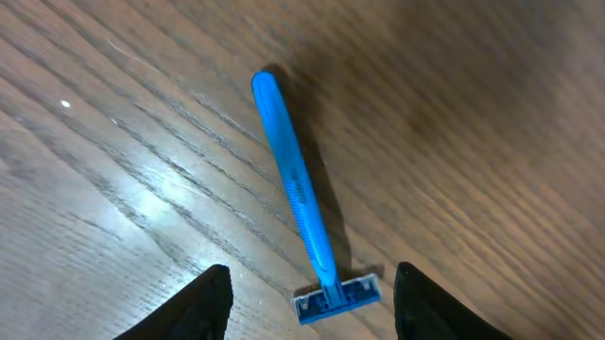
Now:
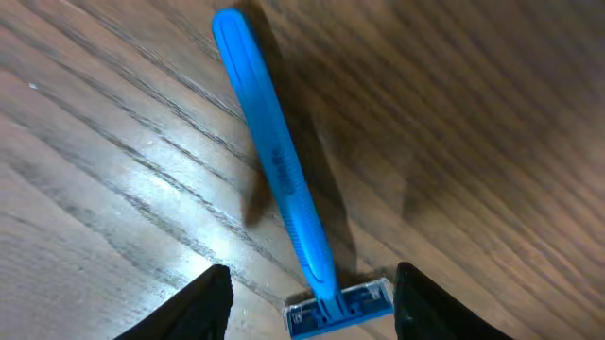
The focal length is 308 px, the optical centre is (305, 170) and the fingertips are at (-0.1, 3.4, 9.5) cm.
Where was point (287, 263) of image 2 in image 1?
[297, 261]
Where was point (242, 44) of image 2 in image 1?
[273, 98]
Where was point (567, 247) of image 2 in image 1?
[517, 250]
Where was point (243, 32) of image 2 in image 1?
[273, 89]
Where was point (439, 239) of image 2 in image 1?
[416, 242]
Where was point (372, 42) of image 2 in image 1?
[363, 93]
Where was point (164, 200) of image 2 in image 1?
[202, 208]
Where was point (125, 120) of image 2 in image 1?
[178, 146]
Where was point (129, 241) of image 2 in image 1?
[173, 241]
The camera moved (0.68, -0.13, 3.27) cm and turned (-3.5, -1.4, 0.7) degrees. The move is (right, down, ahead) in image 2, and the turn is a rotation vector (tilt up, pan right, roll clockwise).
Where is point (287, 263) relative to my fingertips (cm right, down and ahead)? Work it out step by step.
Same point in image 1: (297, 261)
Lens distortion: small
Corrected for the turn = (297, 261) rotated by (3.5, 1.4, -0.7) degrees = (306, 241)
Parallax in y = 241 − 263 = -22 px
Pixels from centre = 241 − 170 = 71 px
Depth = (focal length × move down − pixels from centre × move ahead) ÷ parallax = (308 × (-0.13) − 71 × 3.27) ÷ (-22) = (-40.04 − 232.17) ÷ (-22) = -272.21 ÷ (-22) = 12.4 cm
Right of the camera = (x − centre x) × depth ÷ focal length = (287 − 305) × 12.4 ÷ 308 = -0.7 cm
Down from the camera = (y − centre y) × depth ÷ focal length = (263 − 170) × 12.4 ÷ 308 = 3.7 cm
Offset = (right, down, depth) − fingertips = (-0.7, 3.7, 12.4) − (-0.1, 3.4, 9.5) = (-0.6, 0.3, 2.9) cm
Between the fingers? no
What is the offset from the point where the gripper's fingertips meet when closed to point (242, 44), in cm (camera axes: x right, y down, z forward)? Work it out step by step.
Same point in image 1: (273, 98)
Lens distortion: small
Corrected for the turn = (273, 98) rotated by (3.5, 1.4, -0.7) degrees = (279, 78)
Parallax in x = 279 − 242 = 37 px
Pixels from centre = 279 − 305 = -26 px
Depth = (focal length × move right − pixels from centre × move ahead) ÷ parallax = (308 × 0.68 − (-26) × 3.27) ÷ 37 = (209.44 − (-85.02)) ÷ 37 = 294.46 ÷ 37 = 8.0 cm
Right of the camera = (x − centre x) × depth ÷ focal length = (242 − 305) × 8.0 ÷ 308 = -1.6 cm
Down from the camera = (y − centre y) × depth ÷ focal length = (44 − 170) × 8.0 ÷ 308 = -3.3 cm
Offset = (right, down, depth) − fingertips = (-1.6, -3.3, 8.0) − (-0.1, 3.4, 9.5) = (-1.5, -6.7, -1.5) cm
Between the fingers? no
